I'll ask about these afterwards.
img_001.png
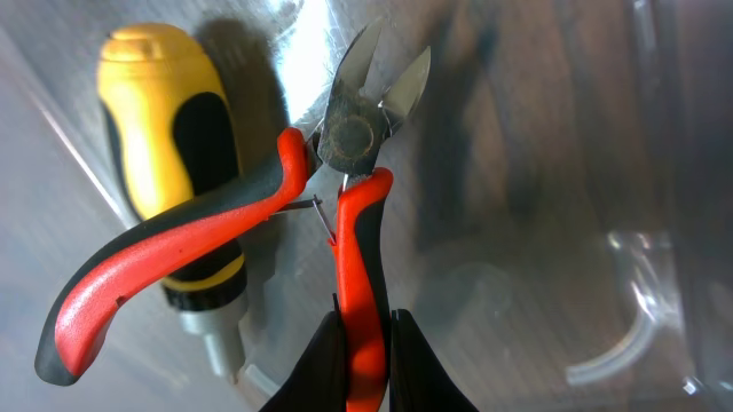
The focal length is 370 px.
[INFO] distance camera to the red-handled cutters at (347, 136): 0.076 m
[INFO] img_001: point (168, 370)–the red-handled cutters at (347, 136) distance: 0.159 m
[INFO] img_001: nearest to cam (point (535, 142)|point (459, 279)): point (535, 142)
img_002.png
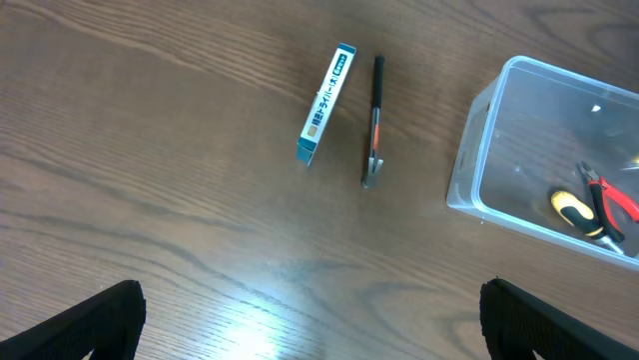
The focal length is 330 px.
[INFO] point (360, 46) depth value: 0.461 m
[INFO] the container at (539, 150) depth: 0.451 m
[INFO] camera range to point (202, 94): 0.438 m
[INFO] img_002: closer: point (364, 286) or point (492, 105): point (492, 105)
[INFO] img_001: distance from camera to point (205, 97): 0.091 m
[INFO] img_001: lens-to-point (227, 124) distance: 0.099 m
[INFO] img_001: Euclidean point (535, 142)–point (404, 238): 0.046 m
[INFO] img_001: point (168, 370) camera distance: 0.172 m
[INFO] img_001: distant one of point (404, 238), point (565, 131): point (404, 238)
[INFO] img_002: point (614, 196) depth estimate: 0.439 m
